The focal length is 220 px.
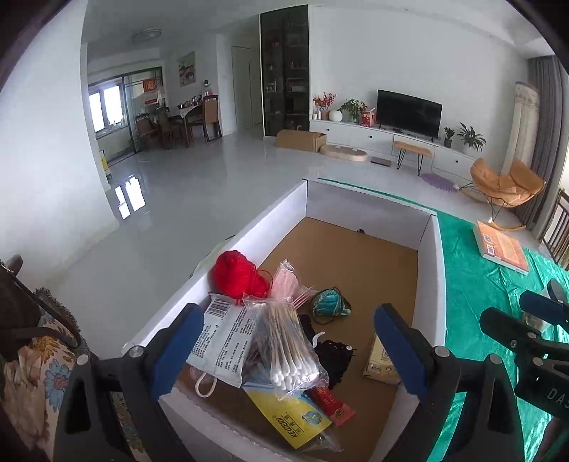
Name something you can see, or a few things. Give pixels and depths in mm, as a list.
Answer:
- pink packet (287,280): 338 mm
- tissue pack (381,359): 250 mm
- teal pouch (328,302): 319 mm
- yellow card (287,415): 174 mm
- red yarn ball (238,273): 276 mm
- white pack (221,337): 235 mm

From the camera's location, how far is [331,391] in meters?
0.24

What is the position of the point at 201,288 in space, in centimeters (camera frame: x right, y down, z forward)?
(-11.8, 6.0, 27.9)

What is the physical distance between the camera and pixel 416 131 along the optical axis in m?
2.18

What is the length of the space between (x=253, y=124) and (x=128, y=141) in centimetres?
283.1

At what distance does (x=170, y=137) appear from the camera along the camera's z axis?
10.893ft

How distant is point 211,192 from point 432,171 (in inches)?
102.55

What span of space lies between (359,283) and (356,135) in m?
2.71

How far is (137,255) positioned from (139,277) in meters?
0.24

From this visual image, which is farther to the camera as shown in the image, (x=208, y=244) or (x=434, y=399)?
(x=208, y=244)

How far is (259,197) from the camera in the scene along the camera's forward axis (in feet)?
5.91

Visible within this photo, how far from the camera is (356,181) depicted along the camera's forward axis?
2.00 meters

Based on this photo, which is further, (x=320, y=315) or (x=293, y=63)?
(x=293, y=63)

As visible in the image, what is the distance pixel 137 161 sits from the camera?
3.12 m

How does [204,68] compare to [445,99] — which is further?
[204,68]

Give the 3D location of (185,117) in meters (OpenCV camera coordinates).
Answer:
(-1.796, -2.217, 3.059)

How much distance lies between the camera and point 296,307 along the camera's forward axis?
0.33 meters

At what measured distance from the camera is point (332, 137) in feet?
8.81
